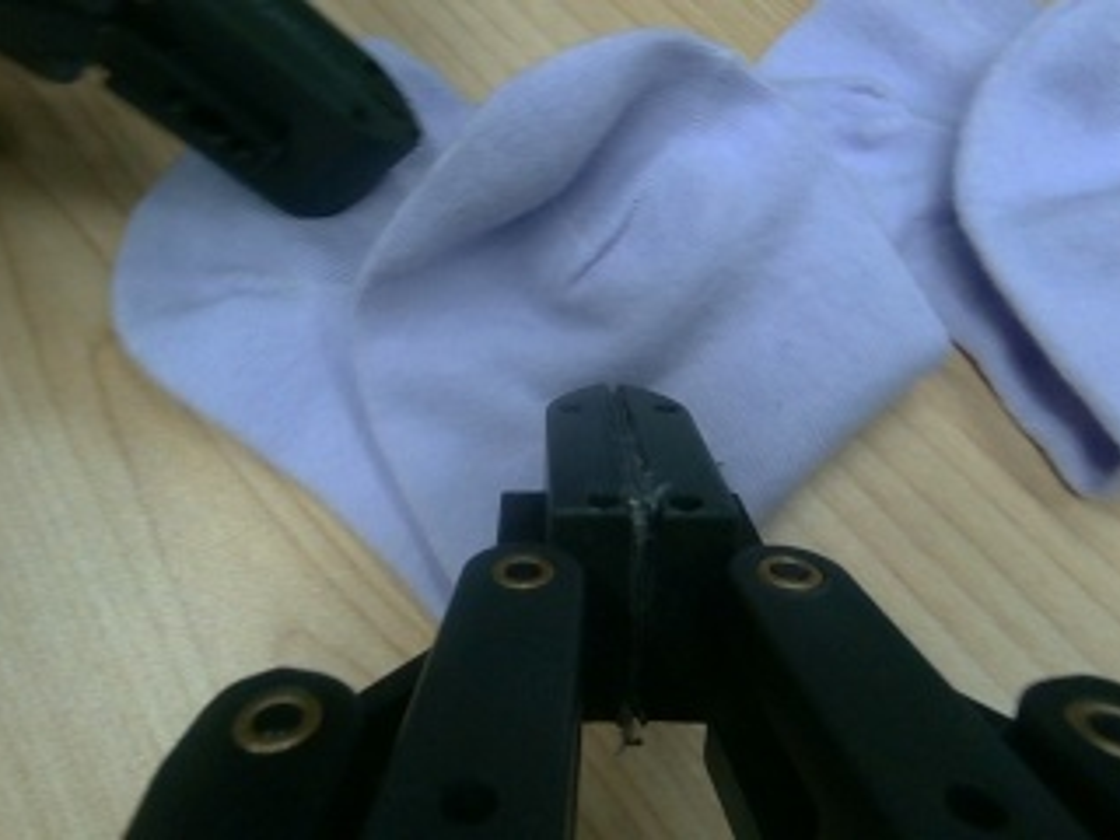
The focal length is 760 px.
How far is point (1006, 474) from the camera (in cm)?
11.8
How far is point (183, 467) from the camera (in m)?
0.115
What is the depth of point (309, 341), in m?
0.120
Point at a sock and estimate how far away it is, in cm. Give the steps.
Location: (575, 253)
Edge pixels: (216, 417), (873, 219)
Size in pixels = sqrt((873 - 216)**2 + (417 - 219)**2) = 686 px
Physical size ~ 10.5 cm
Depth = focal length * physical size / size in pixels = 760 * 10.5 / 686 = 11.6 cm
